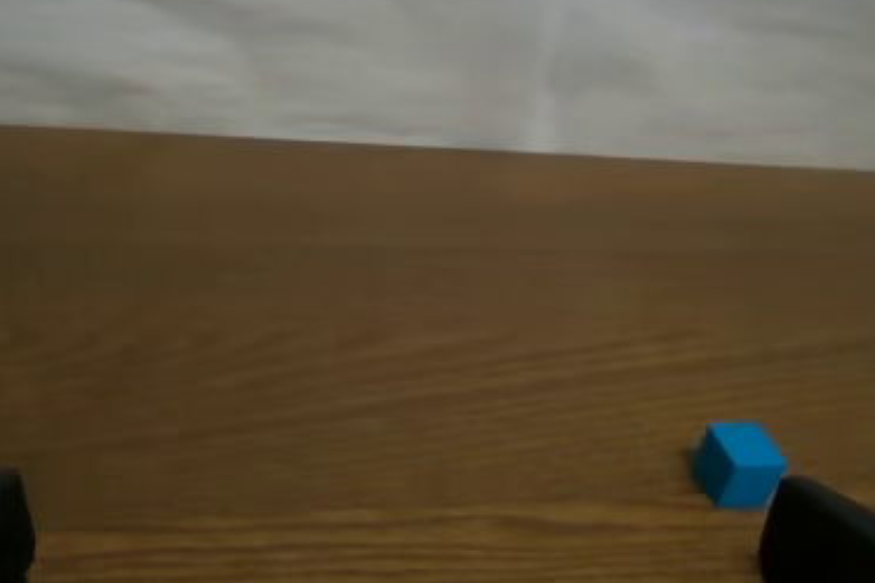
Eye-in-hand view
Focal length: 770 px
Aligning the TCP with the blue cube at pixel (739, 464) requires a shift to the right.
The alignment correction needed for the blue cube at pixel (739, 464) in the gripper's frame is 0.142 meters to the right and 0.161 meters down.
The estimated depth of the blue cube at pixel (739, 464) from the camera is 0.332 meters.
